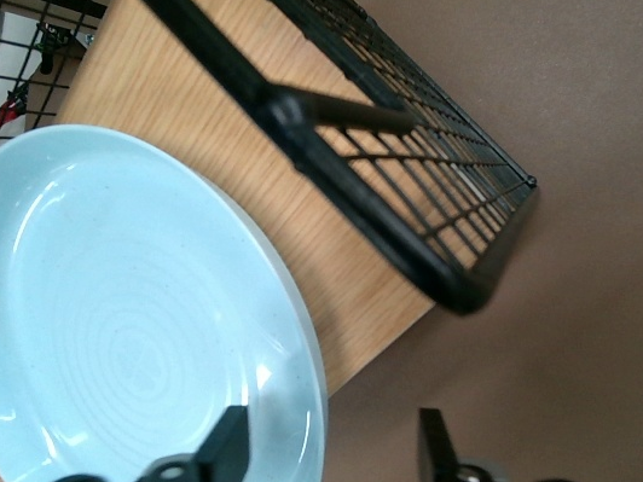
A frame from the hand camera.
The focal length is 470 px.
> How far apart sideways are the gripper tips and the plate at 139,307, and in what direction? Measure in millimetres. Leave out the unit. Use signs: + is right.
-78
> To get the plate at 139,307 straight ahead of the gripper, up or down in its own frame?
up
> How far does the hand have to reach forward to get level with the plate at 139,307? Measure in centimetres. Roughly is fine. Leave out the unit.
2
